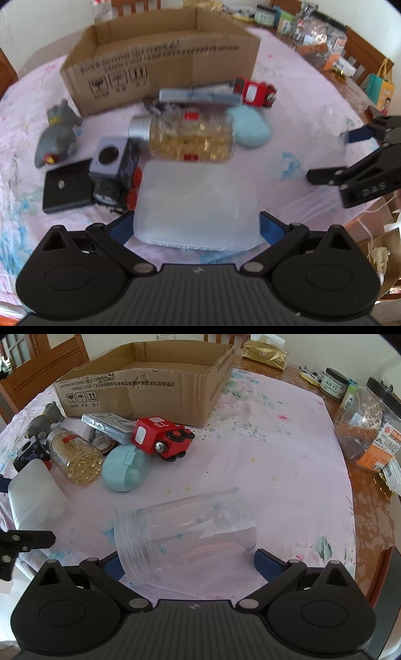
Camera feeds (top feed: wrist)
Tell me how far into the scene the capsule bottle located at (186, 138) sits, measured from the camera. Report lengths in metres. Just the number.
0.154
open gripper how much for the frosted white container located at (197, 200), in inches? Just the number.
3.4
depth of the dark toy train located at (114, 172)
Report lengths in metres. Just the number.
0.121
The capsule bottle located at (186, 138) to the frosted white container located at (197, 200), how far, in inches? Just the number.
2.2
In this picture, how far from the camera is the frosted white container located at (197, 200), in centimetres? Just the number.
12.4
